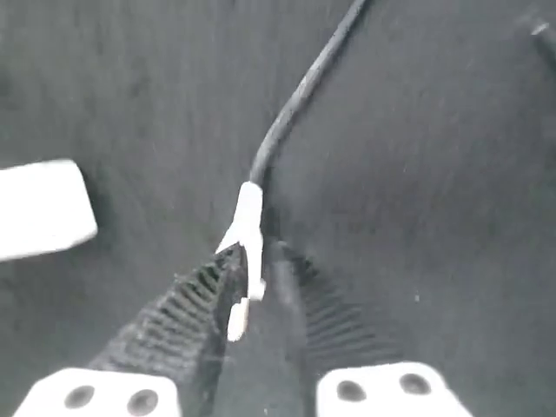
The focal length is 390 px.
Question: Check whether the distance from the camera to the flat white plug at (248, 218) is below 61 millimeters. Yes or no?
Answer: No.

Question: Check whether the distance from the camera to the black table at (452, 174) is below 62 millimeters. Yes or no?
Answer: No.

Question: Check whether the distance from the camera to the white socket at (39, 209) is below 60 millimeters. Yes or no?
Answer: No.

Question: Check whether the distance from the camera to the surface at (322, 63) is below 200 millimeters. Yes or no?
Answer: Yes.

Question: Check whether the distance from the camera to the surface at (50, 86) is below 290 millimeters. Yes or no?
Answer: Yes.

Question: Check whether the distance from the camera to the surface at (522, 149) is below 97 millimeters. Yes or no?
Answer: No.

